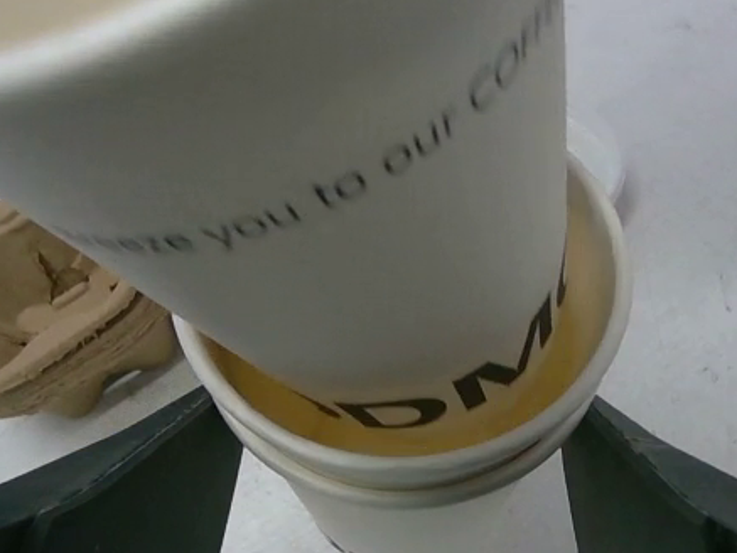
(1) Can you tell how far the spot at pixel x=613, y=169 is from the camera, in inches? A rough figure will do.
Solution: approx. 12 in
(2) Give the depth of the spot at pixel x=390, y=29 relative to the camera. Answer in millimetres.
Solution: approx. 51 mm
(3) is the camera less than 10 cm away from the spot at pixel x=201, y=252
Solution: yep
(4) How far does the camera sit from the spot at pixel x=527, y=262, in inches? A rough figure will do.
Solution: approx. 3 in
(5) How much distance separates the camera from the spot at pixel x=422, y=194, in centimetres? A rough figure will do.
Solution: approx. 6 cm
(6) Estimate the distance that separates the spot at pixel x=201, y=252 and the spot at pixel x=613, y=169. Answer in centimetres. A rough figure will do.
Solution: approx. 29 cm
